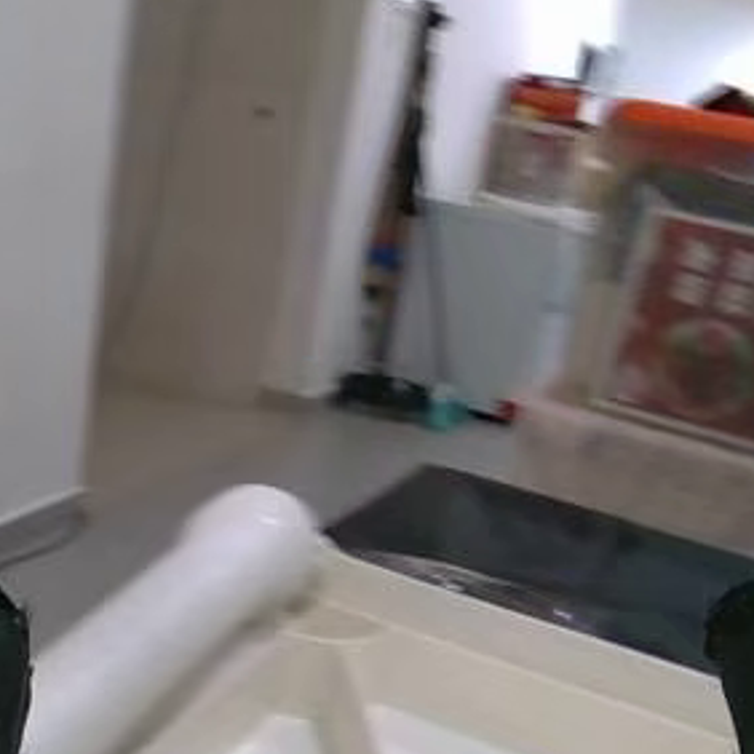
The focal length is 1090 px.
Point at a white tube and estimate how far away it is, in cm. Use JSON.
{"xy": [249, 552], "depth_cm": 38.2}
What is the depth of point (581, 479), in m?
1.04
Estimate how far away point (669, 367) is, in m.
1.02
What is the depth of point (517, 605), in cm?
54.2
